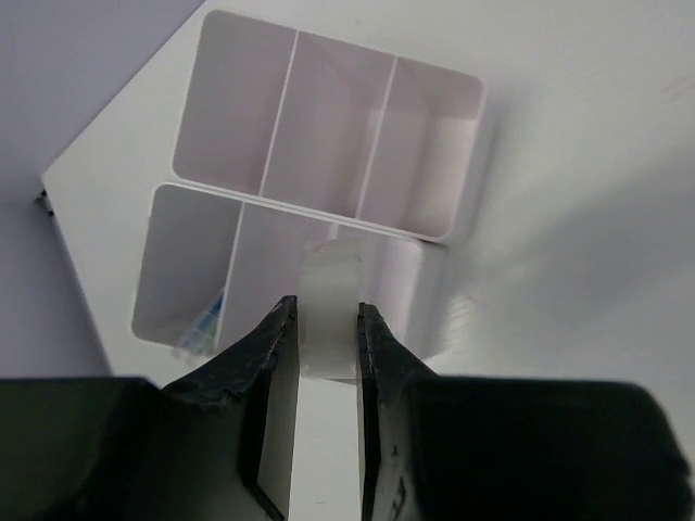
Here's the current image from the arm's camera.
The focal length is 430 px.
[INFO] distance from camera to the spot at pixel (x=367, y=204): 24.1 centimetres.
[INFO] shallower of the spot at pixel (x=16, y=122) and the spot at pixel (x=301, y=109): The spot at pixel (x=301, y=109).
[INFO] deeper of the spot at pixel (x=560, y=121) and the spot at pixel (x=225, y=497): The spot at pixel (x=560, y=121).
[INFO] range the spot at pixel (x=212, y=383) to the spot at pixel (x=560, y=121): 28.4 centimetres.
